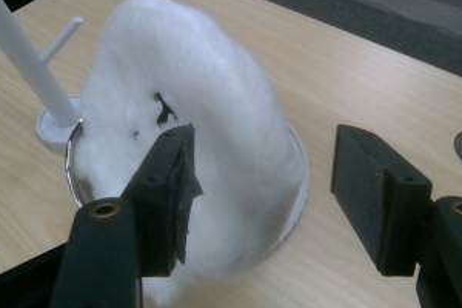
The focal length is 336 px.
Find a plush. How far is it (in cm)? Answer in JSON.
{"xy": [216, 97], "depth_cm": 13.3}
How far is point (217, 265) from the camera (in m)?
0.138
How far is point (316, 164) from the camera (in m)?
0.297
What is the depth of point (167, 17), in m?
0.149
